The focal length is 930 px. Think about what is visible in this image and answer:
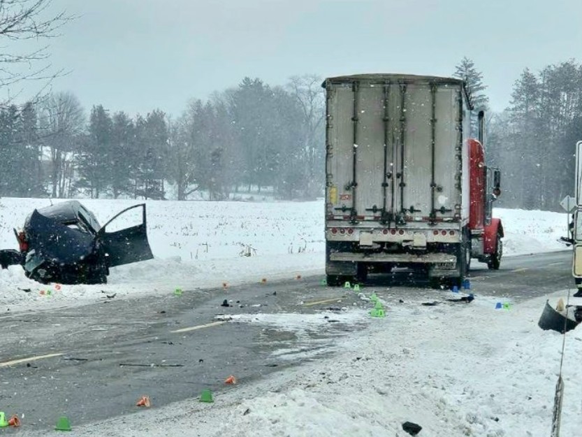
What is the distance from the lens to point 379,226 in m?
19.1

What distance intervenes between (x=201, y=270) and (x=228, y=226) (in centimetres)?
2723

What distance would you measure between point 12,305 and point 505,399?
9.41 metres

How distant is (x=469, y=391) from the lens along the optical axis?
9.03m

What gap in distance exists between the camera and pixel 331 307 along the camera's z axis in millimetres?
15848

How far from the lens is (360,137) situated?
62.7 ft

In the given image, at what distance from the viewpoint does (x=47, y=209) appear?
19.5m

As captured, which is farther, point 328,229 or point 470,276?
point 470,276

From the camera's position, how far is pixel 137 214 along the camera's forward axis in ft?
197

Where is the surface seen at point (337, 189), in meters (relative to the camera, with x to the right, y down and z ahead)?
(0.96, -0.60, 19.09)

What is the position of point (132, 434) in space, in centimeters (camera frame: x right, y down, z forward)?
(-116, 158, 674)

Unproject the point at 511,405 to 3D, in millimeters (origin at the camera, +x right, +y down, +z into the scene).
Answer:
(2026, 1719, 8656)

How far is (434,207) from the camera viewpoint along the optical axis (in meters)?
18.9

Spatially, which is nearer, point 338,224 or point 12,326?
point 12,326

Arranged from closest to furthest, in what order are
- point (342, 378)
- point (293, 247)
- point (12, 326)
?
point (342, 378)
point (12, 326)
point (293, 247)

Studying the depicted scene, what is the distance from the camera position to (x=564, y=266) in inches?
1123

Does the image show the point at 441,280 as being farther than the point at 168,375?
Yes

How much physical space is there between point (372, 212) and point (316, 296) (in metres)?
2.42

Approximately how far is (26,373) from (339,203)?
10.9 m

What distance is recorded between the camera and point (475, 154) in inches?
913

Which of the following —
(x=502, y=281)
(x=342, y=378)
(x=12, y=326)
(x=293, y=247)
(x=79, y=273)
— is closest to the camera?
(x=342, y=378)

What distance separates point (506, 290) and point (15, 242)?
20016 mm

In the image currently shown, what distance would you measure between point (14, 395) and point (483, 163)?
17.7 m
